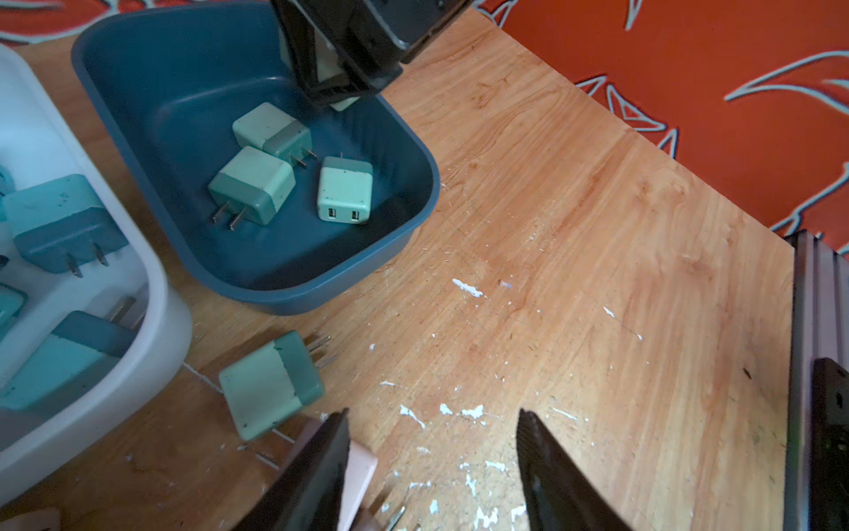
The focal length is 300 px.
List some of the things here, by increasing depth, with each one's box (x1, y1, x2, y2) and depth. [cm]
teal charger: [219, 331, 325, 440]; 16.7 cm
teal charger: [208, 146, 296, 230]; 21.7 cm
teal charger: [317, 157, 373, 224]; 23.5 cm
teal charger: [233, 102, 314, 167]; 24.1 cm
dark blue bin: [72, 1, 440, 315]; 25.0 cm

